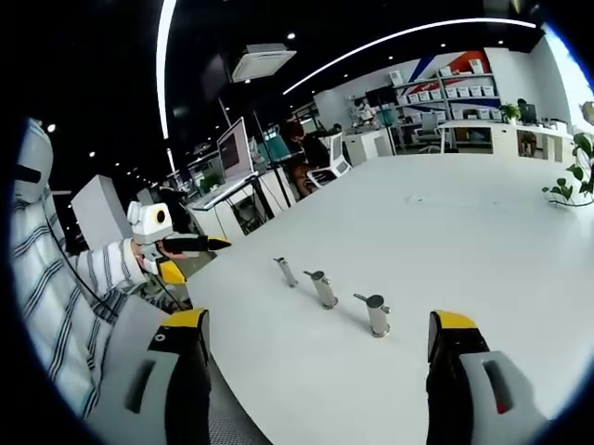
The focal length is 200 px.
### How much is the distance from the point at (355, 95) to the point at (245, 372), in metres? A rough figure will do.
6.3 m

### Now determine: the point at (245, 372) or the point at (425, 140), which is farther from the camera?
The point at (425, 140)

### Range to the point at (432, 142), in metres? A rough figure will do.
3.6 m

### What's the depth of the point at (380, 186) in this frame, in metres? A rough figure will do.
0.7 m

### Which of the point at (249, 345) and the point at (355, 95) is the camera farther from?
The point at (355, 95)

